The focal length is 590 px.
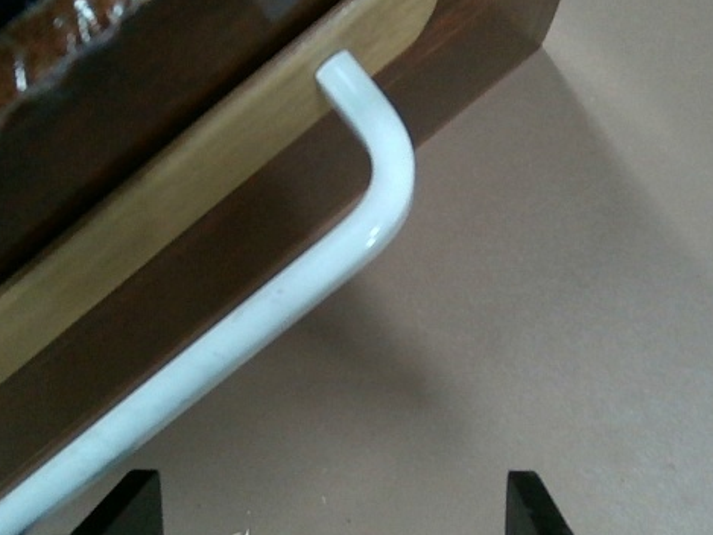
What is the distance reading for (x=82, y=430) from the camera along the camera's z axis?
0.830 feet

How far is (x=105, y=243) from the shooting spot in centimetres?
12.1

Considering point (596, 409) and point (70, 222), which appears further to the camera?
point (596, 409)

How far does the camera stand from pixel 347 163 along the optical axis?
207mm

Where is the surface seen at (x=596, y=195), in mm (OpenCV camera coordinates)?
(101, -30, 246)

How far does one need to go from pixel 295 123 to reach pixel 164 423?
6.6 centimetres

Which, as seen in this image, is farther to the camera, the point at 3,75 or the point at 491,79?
the point at 491,79

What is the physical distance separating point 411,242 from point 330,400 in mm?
76

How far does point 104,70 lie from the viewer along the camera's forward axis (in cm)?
9.2

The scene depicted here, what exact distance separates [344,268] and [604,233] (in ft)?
0.583

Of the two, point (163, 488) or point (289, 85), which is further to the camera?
point (163, 488)

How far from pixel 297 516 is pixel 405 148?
19.5 centimetres

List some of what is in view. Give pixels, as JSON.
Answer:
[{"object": "drawer", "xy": [151, 265]}]

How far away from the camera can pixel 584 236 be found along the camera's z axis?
0.804ft

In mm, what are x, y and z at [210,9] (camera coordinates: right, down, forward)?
(-23, -41, 95)

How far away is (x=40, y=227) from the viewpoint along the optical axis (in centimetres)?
11.2

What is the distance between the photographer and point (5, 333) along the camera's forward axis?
0.123 m

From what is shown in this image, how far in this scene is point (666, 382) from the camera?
235 mm
